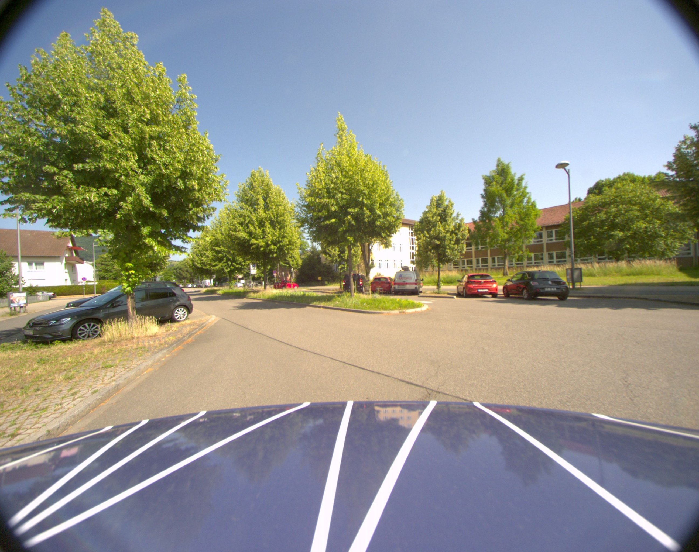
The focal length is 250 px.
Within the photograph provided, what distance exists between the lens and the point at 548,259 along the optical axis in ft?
132

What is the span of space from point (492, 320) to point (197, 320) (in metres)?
11.4

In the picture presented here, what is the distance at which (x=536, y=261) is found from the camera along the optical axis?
4135cm

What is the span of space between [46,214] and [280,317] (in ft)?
21.9

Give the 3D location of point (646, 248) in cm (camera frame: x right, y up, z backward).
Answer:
(2678, 274, -2227)

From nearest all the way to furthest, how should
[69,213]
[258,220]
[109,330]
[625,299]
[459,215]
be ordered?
1. [69,213]
2. [109,330]
3. [625,299]
4. [459,215]
5. [258,220]

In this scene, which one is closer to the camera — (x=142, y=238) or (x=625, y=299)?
(x=142, y=238)

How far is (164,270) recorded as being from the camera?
6672 mm

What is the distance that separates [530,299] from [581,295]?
15.3 feet

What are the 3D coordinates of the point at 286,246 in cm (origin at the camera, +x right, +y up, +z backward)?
(-488, 246, -1851)

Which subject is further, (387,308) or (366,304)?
(366,304)

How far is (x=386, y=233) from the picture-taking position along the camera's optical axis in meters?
11.1

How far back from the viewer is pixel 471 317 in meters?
8.10

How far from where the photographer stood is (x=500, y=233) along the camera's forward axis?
26657 mm

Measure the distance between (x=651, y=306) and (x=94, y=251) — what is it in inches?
712

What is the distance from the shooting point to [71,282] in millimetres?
44312

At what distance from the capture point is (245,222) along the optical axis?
1813cm

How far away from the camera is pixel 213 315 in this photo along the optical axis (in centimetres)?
1188

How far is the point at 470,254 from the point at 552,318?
45797 mm

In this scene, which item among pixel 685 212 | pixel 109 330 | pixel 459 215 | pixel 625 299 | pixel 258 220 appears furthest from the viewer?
pixel 258 220

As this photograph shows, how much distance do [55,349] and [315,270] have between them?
39687 mm

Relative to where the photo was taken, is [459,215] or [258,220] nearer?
[459,215]

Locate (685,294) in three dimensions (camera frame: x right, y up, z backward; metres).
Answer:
(15.96, -0.74, -11.72)
